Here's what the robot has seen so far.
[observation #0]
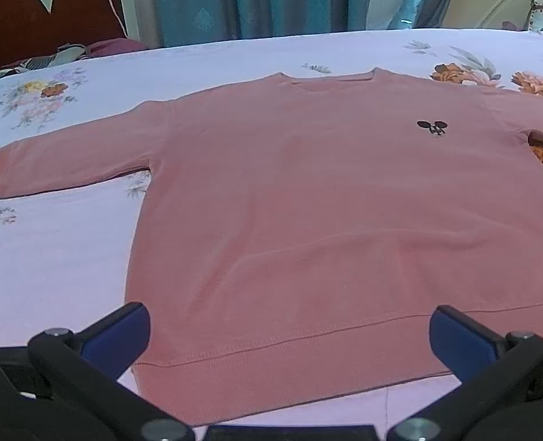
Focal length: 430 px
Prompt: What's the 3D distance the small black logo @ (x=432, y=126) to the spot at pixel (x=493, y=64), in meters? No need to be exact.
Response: The direct distance between the small black logo @ (x=432, y=126) and the spot at pixel (x=493, y=64) works out to 0.32 metres.

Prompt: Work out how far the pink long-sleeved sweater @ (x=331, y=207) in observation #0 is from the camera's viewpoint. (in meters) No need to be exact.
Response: Measured from the camera, the pink long-sleeved sweater @ (x=331, y=207) in observation #0 is 0.46 metres away.

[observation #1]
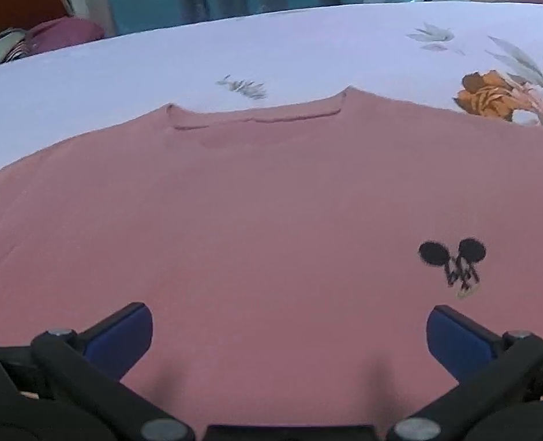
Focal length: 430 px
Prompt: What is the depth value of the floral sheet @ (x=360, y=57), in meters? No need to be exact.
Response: In camera coordinates, the floral sheet @ (x=360, y=57) has a depth of 0.44 metres.

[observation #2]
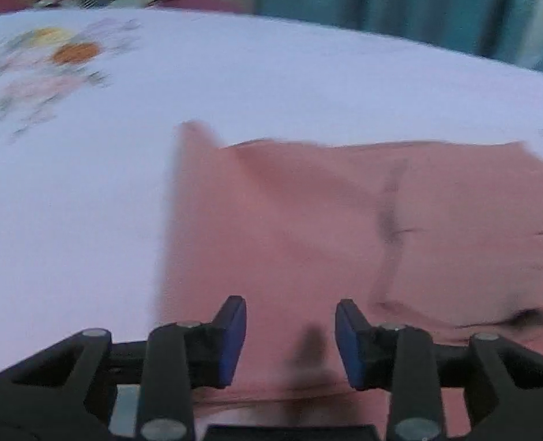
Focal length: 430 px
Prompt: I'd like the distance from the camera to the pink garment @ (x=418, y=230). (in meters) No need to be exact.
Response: The pink garment @ (x=418, y=230) appears at a camera distance of 0.23 metres.

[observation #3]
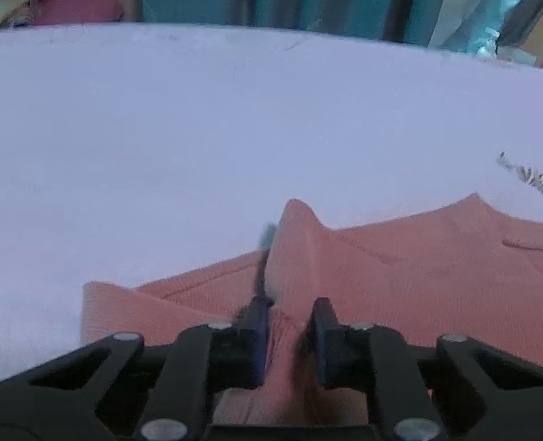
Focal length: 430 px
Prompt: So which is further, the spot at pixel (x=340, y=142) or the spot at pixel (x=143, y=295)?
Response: Of the spot at pixel (x=340, y=142) and the spot at pixel (x=143, y=295), the camera is farther from the spot at pixel (x=340, y=142).

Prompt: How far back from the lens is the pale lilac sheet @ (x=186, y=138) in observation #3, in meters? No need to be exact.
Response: In camera coordinates, the pale lilac sheet @ (x=186, y=138) in observation #3 has a depth of 0.24 metres.

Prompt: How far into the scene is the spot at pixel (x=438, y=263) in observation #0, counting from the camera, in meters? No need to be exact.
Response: From where the picture was taken, the spot at pixel (x=438, y=263) in observation #0 is about 0.39 metres away.

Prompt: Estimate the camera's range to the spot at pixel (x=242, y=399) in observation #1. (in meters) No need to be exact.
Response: The distance from the camera to the spot at pixel (x=242, y=399) in observation #1 is 0.22 metres.

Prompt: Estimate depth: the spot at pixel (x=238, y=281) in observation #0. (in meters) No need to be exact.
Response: The distance from the camera to the spot at pixel (x=238, y=281) in observation #0 is 0.39 metres.

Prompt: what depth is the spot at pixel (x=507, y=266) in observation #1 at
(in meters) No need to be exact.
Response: From where the picture was taken, the spot at pixel (x=507, y=266) in observation #1 is about 0.25 metres away.

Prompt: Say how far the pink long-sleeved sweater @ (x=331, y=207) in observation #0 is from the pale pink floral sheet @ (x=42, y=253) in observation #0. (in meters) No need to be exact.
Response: The direct distance between the pink long-sleeved sweater @ (x=331, y=207) in observation #0 and the pale pink floral sheet @ (x=42, y=253) in observation #0 works out to 0.33 metres.

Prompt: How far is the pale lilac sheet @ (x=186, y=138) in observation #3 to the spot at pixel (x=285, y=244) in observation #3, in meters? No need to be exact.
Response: The spot at pixel (x=285, y=244) in observation #3 lies at a distance from the pale lilac sheet @ (x=186, y=138) in observation #3 of about 0.10 metres.

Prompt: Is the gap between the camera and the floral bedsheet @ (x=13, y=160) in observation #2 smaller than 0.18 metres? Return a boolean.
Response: False

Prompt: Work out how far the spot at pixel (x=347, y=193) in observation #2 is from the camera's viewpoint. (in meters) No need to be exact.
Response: The picture puts the spot at pixel (x=347, y=193) in observation #2 at a depth of 0.25 metres.

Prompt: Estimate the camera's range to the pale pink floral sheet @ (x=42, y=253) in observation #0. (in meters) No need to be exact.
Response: Measured from the camera, the pale pink floral sheet @ (x=42, y=253) in observation #0 is 0.43 metres away.

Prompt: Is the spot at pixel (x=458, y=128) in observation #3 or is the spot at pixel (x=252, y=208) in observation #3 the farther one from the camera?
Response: Of the pair the spot at pixel (x=458, y=128) in observation #3 and the spot at pixel (x=252, y=208) in observation #3, the one farther out is the spot at pixel (x=458, y=128) in observation #3.

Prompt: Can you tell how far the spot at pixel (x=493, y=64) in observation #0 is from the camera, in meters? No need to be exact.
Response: From the lens, the spot at pixel (x=493, y=64) in observation #0 is about 0.74 metres away.

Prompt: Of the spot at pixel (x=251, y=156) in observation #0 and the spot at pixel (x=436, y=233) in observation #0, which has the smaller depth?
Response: Depth-wise, of the spot at pixel (x=251, y=156) in observation #0 and the spot at pixel (x=436, y=233) in observation #0, the nearer is the spot at pixel (x=436, y=233) in observation #0.

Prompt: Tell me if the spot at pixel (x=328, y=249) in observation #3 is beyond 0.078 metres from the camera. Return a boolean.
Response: True

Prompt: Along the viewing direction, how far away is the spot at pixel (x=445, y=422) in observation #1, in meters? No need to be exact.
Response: The spot at pixel (x=445, y=422) in observation #1 appears at a camera distance of 0.06 metres.

